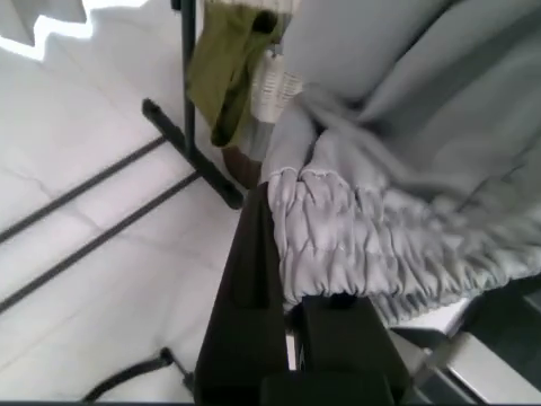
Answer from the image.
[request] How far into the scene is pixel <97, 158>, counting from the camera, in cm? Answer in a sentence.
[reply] Pixel <97, 158> sits 93.8 centimetres from the camera.
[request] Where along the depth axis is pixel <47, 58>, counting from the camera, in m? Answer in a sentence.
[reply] From the lens, pixel <47, 58> is about 1.051 metres away.
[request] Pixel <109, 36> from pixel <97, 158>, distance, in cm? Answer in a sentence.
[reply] The vector from pixel <109, 36> to pixel <97, 158> has a length of 46.2 centimetres.
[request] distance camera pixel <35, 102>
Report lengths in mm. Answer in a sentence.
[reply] The z-distance from the camera to pixel <35, 102> is 977 millimetres.
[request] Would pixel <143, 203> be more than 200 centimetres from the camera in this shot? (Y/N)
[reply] N.
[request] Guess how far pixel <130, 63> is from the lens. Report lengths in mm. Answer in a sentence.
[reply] From the lens, pixel <130, 63> is about 1100 millimetres away.
